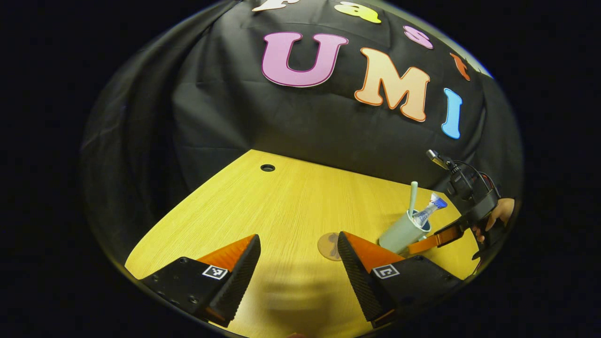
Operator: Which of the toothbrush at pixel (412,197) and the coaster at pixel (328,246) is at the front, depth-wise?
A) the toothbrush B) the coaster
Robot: A) the toothbrush
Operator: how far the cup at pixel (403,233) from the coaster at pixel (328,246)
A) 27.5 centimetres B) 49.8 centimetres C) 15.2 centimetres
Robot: C) 15.2 centimetres
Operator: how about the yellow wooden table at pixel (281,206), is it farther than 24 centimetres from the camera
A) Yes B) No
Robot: A) Yes
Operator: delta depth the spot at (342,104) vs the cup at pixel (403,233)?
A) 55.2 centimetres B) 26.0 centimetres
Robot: B) 26.0 centimetres
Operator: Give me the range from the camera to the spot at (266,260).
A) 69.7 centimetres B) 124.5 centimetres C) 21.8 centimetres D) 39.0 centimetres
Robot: C) 21.8 centimetres
